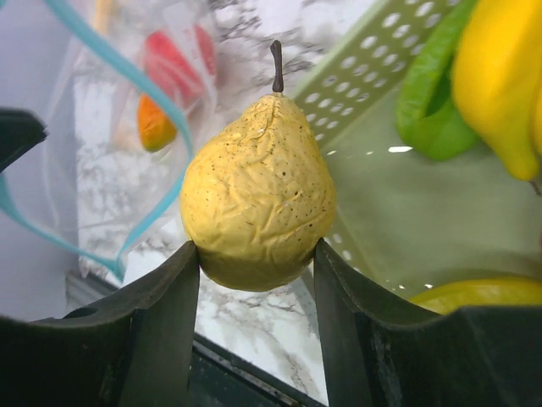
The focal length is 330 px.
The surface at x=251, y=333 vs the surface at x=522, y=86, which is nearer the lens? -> the surface at x=522, y=86
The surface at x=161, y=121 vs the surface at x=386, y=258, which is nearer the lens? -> the surface at x=386, y=258
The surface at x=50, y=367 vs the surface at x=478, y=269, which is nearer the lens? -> the surface at x=50, y=367
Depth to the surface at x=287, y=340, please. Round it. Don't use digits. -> thirty-three centimetres
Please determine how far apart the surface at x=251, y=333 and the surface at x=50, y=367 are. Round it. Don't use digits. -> thirty-three centimetres
